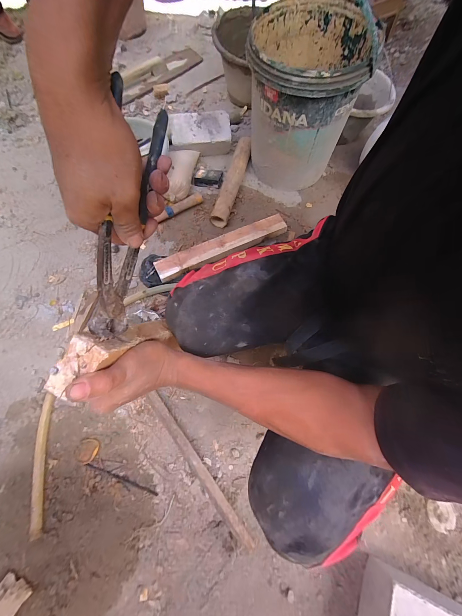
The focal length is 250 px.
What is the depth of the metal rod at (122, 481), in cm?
55.9
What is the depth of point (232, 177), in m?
0.817
